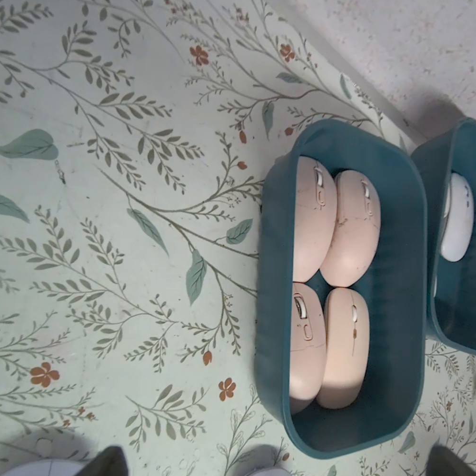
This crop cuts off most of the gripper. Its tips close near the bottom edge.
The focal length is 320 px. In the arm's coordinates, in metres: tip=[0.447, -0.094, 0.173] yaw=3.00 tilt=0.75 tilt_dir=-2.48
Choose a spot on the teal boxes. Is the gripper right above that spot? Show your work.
Teal boxes: pixel (394, 320)
Where the gripper would land: (159, 363)
Gap right in the picture ≈ 0.223 m
Gap up in the picture ≈ 0.021 m
Picture right, in the arm's axes = (cos(yaw), sin(yaw)) = (cos(3.00), sin(3.00)) = (-0.990, 0.141)
Picture up, in the arm's axes = (-sin(yaw), cos(yaw)) = (-0.141, -0.990)
Move = gap right × picture right + gap up × picture up = 0.223 × (-0.990, 0.141) + 0.021 × (-0.141, -0.990) = (-0.224, 0.011) m
New position = tip + move = (0.447, -0.094) + (-0.224, 0.011) = (0.223, -0.083) m
Distance to move = √((-0.224)² + 0.011²) = 0.224 m
Lined up (within 0.02 m)? 0.224 ≥ 0.02, so no
